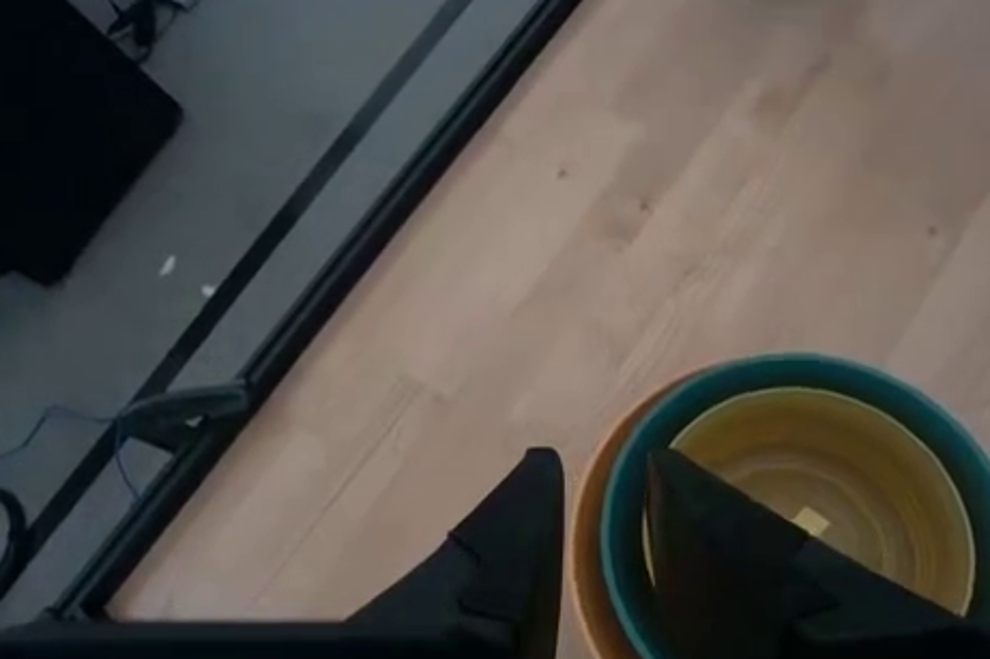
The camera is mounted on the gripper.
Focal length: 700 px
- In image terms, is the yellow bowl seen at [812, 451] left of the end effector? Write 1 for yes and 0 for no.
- 0
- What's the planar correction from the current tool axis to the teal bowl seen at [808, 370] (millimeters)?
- Right 100 mm / down 49 mm
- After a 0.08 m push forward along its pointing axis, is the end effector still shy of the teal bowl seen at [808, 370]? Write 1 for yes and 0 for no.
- 1
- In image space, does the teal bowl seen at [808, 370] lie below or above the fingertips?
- Above
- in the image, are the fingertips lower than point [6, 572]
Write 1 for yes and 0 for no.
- 0
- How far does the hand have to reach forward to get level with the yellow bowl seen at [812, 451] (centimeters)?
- ~18.2 cm
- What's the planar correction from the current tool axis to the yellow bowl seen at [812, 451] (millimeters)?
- Right 108 mm / down 88 mm
